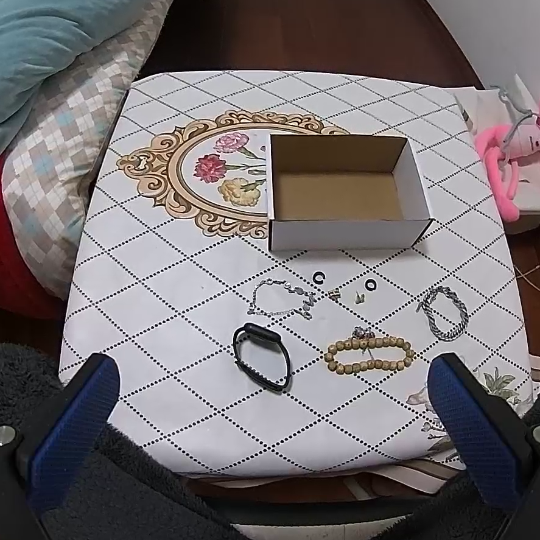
Grasp planning: width of the cardboard box at pixel (337, 191)?
a: 28 cm b: 19 cm
=> b
Compare the depth of the pink plush toy at pixel (497, 144) and the cardboard box at pixel (337, 191). Which is farther?
a: the pink plush toy b: the cardboard box
=> a
How far would I have to move to get from the pink plush toy at pixel (497, 144) to the cardboard box at pixel (337, 191) in a straight line?
a: 129 cm b: 68 cm
=> b
